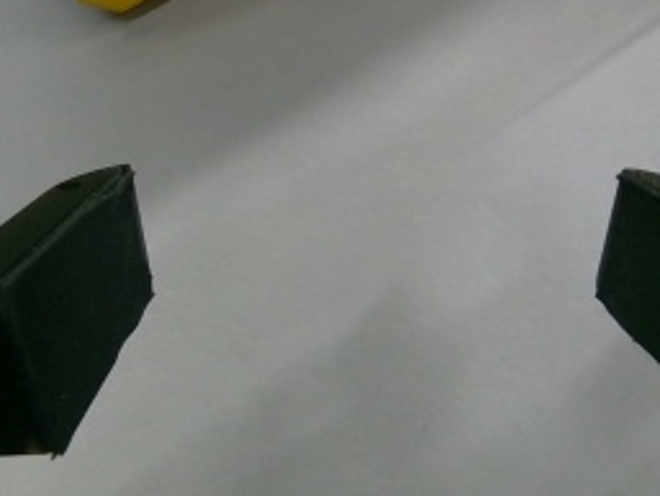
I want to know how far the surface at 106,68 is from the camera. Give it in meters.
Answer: 0.197 m
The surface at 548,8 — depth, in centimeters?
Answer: 17.5 cm
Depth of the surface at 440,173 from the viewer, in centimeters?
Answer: 15.3 cm
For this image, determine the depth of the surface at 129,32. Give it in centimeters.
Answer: 20.5 cm
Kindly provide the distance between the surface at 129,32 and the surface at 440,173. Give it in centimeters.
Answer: 13.1 cm
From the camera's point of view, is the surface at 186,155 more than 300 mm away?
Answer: no
